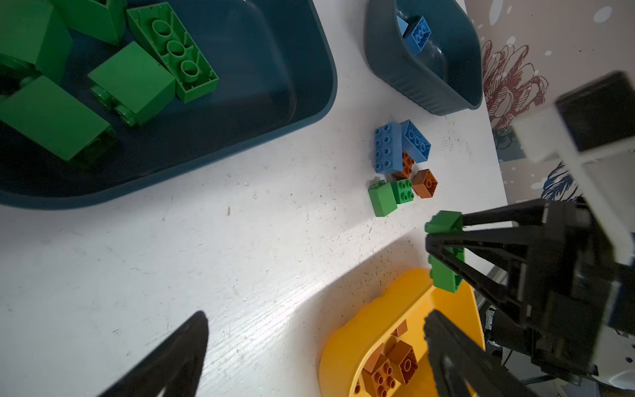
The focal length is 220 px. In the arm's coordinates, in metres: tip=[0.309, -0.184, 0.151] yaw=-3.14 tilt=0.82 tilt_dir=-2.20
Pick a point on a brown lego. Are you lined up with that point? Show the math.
Brown lego: pixel (424, 182)
Where the gripper would land if lowered vertically: (233, 273)
Offset right in the picture ≈ 0.284 m
Offset up in the picture ≈ 0.109 m
Picture right, in the arm's axes = (cos(yaw), sin(yaw)) = (cos(-3.14), sin(-3.14)) = (-1.000, -0.002)
Picture up, in the arm's axes = (-sin(yaw), cos(yaw)) = (0.002, -1.000)
Move = offset right × picture right + offset up × picture up = 0.284 × (-1.000, -0.002) + 0.109 × (0.002, -1.000) = (-0.284, -0.110) m
Goal = tip + move = (0.309, -0.184) + (-0.284, -0.110) = (0.025, -0.294) m
Length of the move = √((-0.284)² + (-0.110)²) = 0.305 m
Lined up (within 0.02 m)? 0.305 ≥ 0.02, so no
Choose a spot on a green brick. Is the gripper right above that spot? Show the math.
Green brick: pixel (133, 88)
Where the gripper would land if lowered vertically: (233, 273)
Offset right in the picture ≈ -0.083 m
Offset up in the picture ≈ 0.126 m
Picture right, in the arm's axes = (cos(yaw), sin(yaw)) = (cos(-3.14), sin(-3.14)) = (-1.000, -0.002)
Picture up, in the arm's axes = (-sin(yaw), cos(yaw)) = (0.002, -1.000)
Move = offset right × picture right + offset up × picture up = -0.083 × (-1.000, -0.002) + 0.126 × (0.002, -1.000) = (0.083, -0.126) m
Goal = tip + move = (0.309, -0.184) + (0.083, -0.126) = (0.392, -0.310) m
Length of the move = √(0.083² + (-0.126)²) = 0.151 m
Lined up (within 0.02 m)? 0.151 ≥ 0.02, so no
